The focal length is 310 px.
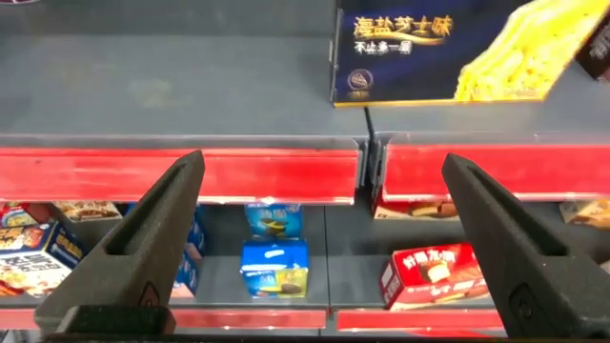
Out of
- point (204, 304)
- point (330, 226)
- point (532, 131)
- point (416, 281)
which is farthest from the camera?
point (330, 226)

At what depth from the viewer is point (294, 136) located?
0.212 meters

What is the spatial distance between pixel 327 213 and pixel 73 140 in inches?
19.30

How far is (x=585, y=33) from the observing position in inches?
7.57

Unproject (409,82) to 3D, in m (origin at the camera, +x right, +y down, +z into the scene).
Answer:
(0.074, -0.062, 0.216)

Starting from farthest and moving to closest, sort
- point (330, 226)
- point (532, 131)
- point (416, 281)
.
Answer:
point (330, 226) → point (416, 281) → point (532, 131)

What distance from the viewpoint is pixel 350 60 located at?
203 millimetres

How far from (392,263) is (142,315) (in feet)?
1.545

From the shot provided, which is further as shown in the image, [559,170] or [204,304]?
[204,304]

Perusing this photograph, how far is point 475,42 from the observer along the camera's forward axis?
0.195 meters

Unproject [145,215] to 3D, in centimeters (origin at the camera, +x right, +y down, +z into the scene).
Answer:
(-4.5, 1.3, 8.8)

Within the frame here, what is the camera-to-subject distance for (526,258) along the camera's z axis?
78 mm

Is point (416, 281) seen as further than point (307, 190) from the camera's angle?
Yes

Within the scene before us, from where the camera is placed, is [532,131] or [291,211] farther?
[291,211]

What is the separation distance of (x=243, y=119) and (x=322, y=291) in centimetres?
42.2

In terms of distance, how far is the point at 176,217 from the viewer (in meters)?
0.095

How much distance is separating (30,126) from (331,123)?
21.6 centimetres

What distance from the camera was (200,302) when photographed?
53.6 centimetres

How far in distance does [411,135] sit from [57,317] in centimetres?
19.7

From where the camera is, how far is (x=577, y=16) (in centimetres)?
18.4

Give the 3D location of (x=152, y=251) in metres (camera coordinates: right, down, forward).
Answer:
(-0.038, 0.020, 0.079)

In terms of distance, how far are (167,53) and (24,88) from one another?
0.115 m

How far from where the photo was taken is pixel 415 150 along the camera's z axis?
20.7 cm
